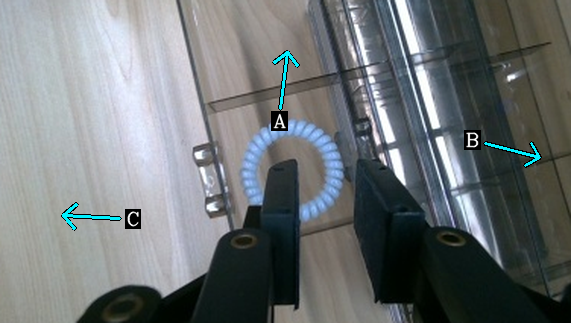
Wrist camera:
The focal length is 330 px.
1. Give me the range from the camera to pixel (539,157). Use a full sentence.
The depth at pixel (539,157) is 25 cm.
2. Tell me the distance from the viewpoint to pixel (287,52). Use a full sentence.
The depth of pixel (287,52) is 25 cm.
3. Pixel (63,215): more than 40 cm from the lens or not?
no
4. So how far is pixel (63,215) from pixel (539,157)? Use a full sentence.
Pixel (63,215) and pixel (539,157) are 36 cm apart.
